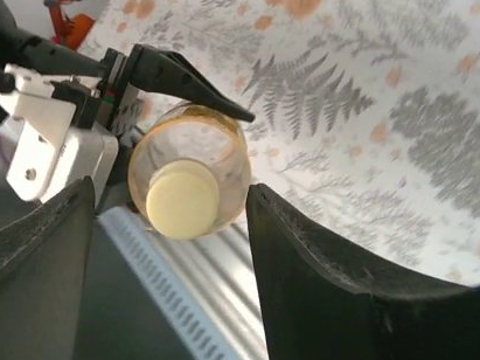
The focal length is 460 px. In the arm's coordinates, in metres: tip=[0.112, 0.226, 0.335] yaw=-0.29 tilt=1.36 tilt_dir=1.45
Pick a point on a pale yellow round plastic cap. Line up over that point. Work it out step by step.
Pale yellow round plastic cap: pixel (181, 202)
Where the gripper would land: (416, 285)
Error right in the picture ≈ -0.021 m
Error up in the picture ≈ 0.006 m
Picture right, in the arm's axes = (cos(yaw), sin(yaw)) = (cos(-0.29), sin(-0.29)) = (0.958, -0.286)
Picture up, in the arm's axes = (-sin(yaw), cos(yaw)) = (0.286, 0.958)
Move = error right · picture right + error up · picture up = -0.021 · (0.958, -0.286) + 0.006 · (0.286, 0.958) = (-0.018, 0.012) m
Target = tip + move = (0.112, 0.226) + (-0.018, 0.012) = (0.094, 0.238) m
Distance to move = √((-0.018)² + 0.012²) = 0.022 m
Lined up before the move (within 0.02 m)? 0.022 ≥ 0.02, so no
